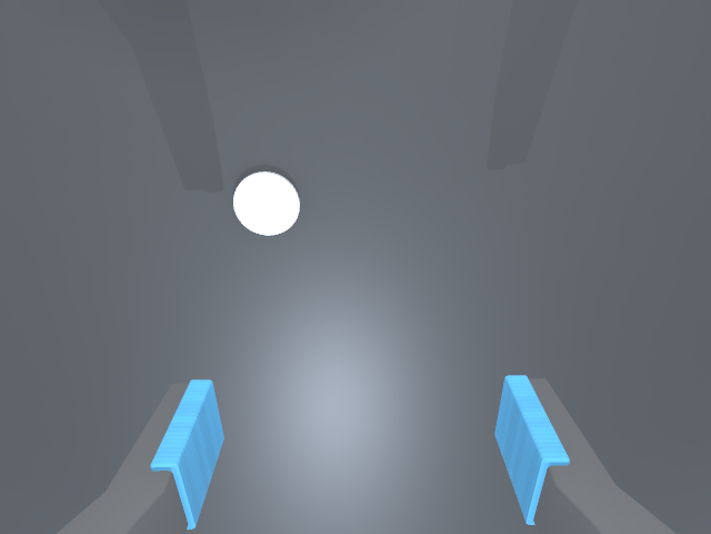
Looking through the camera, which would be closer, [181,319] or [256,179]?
[256,179]

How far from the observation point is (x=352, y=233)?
0.15 m

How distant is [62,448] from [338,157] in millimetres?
169

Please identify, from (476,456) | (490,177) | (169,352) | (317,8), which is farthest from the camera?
(476,456)

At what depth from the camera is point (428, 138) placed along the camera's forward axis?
0.442 feet

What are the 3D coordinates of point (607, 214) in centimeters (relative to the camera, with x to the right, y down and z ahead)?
(8.5, -1.8, 14.9)

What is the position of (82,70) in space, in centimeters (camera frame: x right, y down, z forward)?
(-7.5, -5.4, 12.1)

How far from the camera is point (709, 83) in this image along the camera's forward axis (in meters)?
0.13

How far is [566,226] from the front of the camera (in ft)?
0.49

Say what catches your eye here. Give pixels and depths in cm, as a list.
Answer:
- coin [267, 203]: 13.9 cm

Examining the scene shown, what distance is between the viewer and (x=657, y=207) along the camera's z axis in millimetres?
149

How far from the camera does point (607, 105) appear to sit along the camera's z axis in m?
0.13

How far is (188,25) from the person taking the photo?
4.63 inches

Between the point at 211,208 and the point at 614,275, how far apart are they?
14.3 centimetres

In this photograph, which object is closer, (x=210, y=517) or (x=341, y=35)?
(x=341, y=35)

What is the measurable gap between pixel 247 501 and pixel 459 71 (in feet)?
0.66

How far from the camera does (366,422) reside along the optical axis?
0.618ft

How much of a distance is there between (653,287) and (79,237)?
0.20 m
